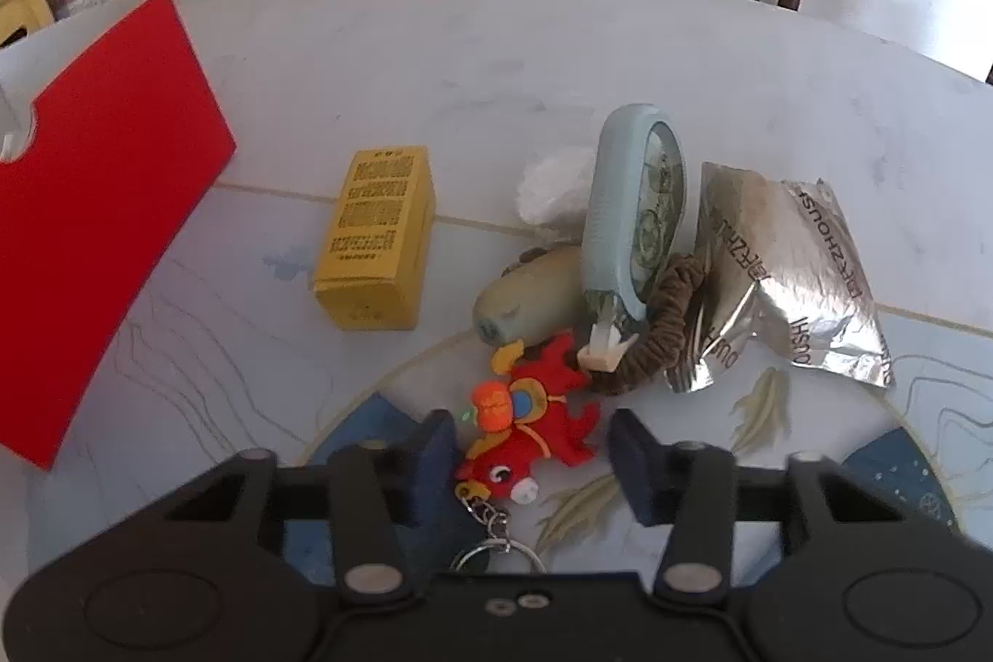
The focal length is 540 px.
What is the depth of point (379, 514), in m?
0.071
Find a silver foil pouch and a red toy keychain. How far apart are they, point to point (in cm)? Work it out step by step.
Silver foil pouch: at (774, 245), depth ~ 16.2 cm
Red toy keychain: at (524, 419), depth ~ 14.4 cm
Offset across the image ~ 9.4 cm
Depth offset = 16.2 - 14.4 = 1.8 cm
Total distance = sqrt(offset across the image**2 + depth offset**2) = sqrt(9.4**2 + 1.8**2) = 9.6 cm
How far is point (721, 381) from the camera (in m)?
0.179
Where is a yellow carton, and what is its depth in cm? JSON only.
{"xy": [371, 268], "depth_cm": 17.5}
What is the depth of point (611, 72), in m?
0.296
